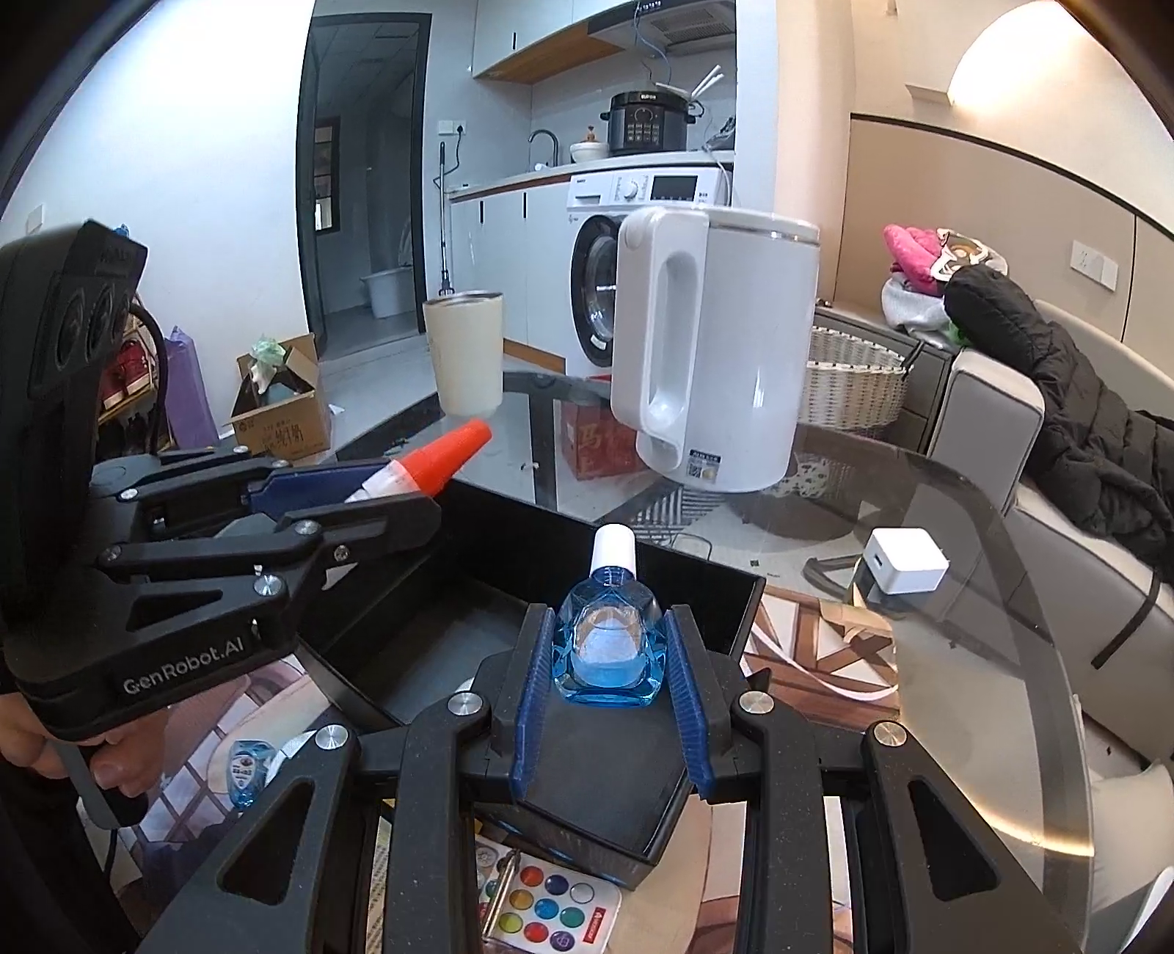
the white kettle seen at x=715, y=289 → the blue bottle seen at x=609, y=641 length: 261 mm
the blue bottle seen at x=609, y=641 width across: 28 mm
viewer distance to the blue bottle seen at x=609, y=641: 111 mm
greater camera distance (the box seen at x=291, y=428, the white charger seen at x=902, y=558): the box
